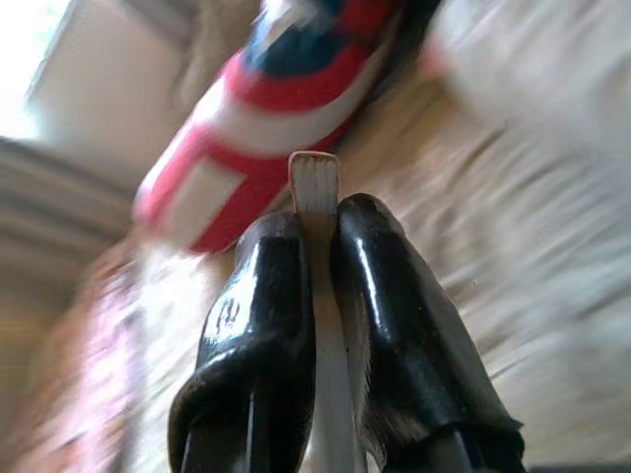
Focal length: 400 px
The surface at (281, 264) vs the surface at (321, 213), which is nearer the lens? the surface at (281, 264)
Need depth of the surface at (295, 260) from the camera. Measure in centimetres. 6.9 cm
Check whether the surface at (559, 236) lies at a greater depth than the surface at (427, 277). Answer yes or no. yes
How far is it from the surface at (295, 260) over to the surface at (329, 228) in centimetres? 2.7 cm
